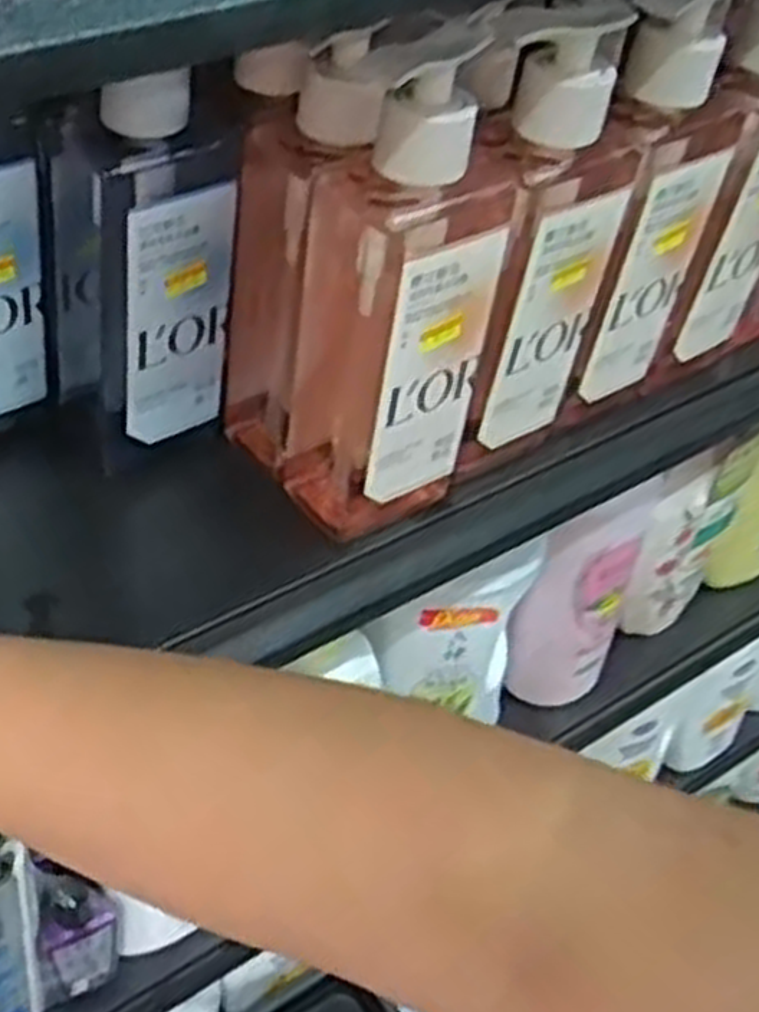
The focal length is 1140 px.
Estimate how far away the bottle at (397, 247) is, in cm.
47.8
